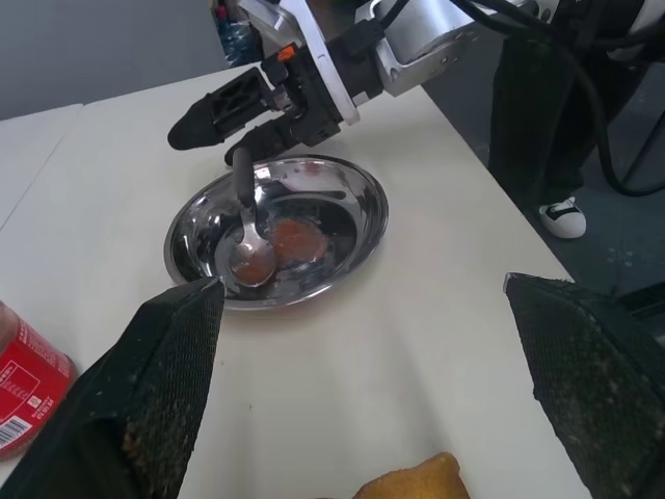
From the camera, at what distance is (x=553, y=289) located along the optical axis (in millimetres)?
84

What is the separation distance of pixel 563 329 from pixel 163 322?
0.073m

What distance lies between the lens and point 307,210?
0.282 meters

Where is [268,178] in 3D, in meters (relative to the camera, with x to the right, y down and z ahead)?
(-0.045, -0.052, 0.291)

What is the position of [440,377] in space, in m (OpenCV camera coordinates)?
(0.049, 0.058, 0.186)

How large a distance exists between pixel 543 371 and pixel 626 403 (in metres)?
0.023

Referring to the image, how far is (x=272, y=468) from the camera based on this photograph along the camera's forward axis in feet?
0.558

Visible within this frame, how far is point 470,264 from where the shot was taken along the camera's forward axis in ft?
0.760

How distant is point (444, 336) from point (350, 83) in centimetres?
16.5

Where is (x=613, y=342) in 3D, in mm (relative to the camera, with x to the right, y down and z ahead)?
(45, 15, 65)

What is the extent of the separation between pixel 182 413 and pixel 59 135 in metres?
0.505

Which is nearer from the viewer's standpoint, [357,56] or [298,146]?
[357,56]

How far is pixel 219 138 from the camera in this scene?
0.259m

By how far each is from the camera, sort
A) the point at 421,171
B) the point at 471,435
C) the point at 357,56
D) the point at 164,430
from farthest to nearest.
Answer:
the point at 421,171
the point at 357,56
the point at 471,435
the point at 164,430

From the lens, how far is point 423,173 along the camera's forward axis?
296 mm

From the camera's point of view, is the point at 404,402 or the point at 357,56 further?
the point at 357,56

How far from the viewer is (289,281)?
24.1 cm

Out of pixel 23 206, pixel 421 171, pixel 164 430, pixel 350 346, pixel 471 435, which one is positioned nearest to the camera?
pixel 164 430

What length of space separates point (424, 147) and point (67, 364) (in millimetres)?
275

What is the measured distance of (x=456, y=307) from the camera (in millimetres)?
212

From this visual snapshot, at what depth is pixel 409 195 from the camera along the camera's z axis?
0.281 meters

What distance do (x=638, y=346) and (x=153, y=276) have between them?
0.260m

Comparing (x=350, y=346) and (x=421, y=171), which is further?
(x=421, y=171)
